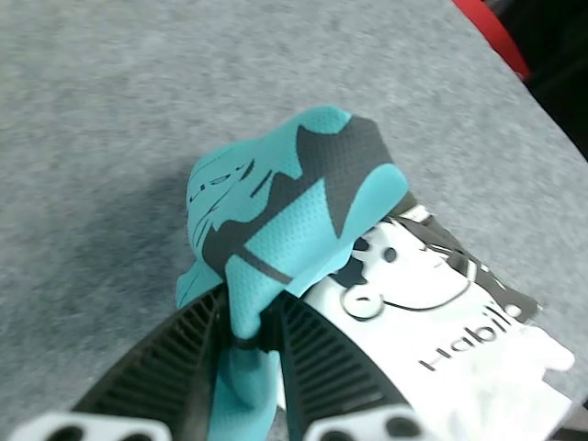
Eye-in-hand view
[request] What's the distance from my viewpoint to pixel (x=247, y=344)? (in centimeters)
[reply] Around 12.2 cm.
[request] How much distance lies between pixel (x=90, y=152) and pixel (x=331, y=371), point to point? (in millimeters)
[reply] Approximately 299 mm.
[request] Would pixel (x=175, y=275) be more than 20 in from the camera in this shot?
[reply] no
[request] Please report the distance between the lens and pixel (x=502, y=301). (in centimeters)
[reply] Pixel (x=502, y=301) sits about 30.9 cm away.
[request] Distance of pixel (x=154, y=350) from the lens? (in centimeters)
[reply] Approximately 9.6 cm.
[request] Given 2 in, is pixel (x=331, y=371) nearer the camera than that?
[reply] no
